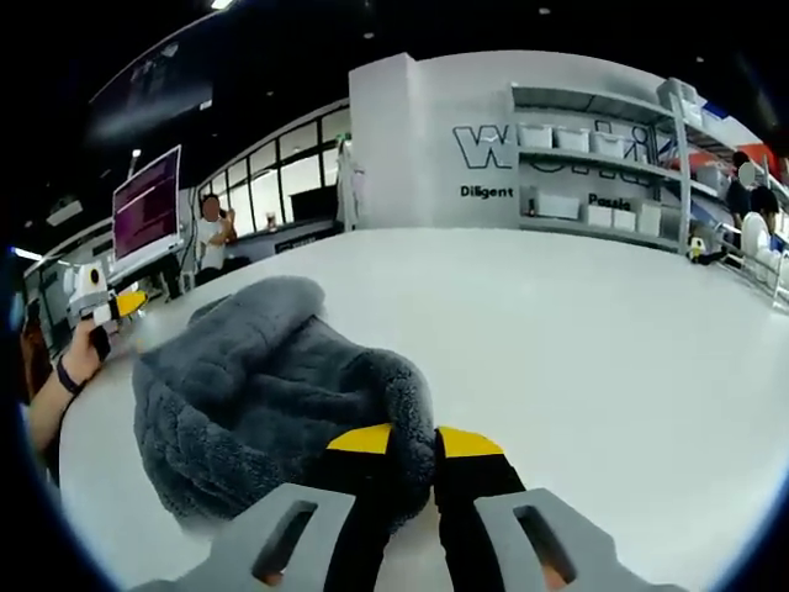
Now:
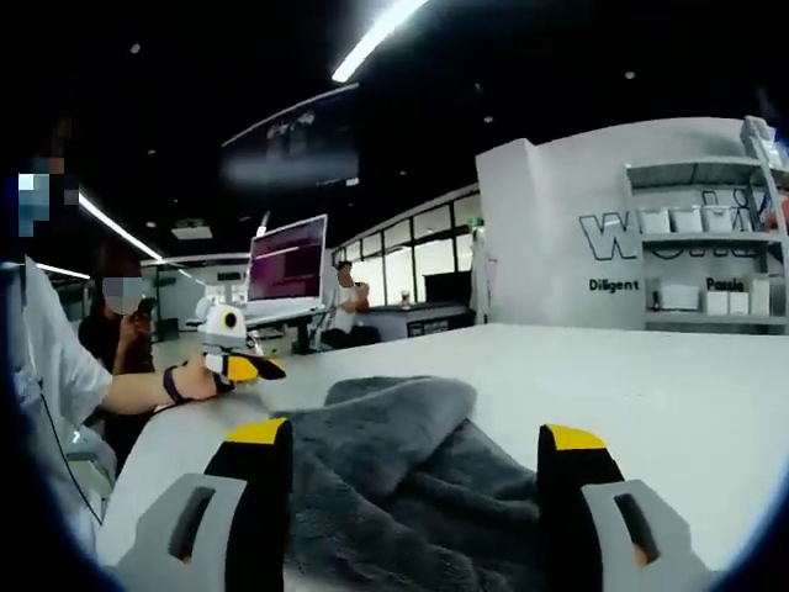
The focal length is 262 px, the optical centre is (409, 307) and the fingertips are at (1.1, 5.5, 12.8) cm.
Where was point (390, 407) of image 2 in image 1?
[229, 315]
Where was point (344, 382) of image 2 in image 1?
[202, 309]
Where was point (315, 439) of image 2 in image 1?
[168, 366]
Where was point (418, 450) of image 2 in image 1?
[251, 349]
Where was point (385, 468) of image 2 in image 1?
[221, 374]
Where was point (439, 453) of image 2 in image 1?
[281, 351]
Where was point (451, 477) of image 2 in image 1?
[293, 375]
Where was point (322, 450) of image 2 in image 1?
[170, 374]
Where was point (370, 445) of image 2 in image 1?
[208, 355]
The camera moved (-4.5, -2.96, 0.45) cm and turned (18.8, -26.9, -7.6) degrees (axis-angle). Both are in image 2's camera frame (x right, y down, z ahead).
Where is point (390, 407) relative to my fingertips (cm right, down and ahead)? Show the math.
Same point in image 1: (229, 315)
Lens distortion: too large to triangulate
Estimated depth ≈ 20.8 cm
Right of the camera ≈ -1.6 cm
Down from the camera ≈ 8.4 cm
Offset = (right, down, depth) - fingertips = (-1.6, 8.4, 20.8) - (1.1, 5.5, 12.8) = (-2.7, 2.9, 8.0) cm
Would closing now pinch that exact spot? no
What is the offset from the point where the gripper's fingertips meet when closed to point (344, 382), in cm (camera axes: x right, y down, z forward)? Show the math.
Same point in image 1: (202, 309)
Lens distortion: too large to triangulate
Estimated depth ≈ 36.6 cm
Right of the camera ≈ -9.6 cm
Down from the camera ≈ 11.1 cm
Offset = (right, down, depth) - fingertips = (-9.6, 11.1, 36.6) - (1.1, 5.5, 12.8) = (-10.7, 5.6, 23.8) cm
Would closing now pinch that exact spot? no
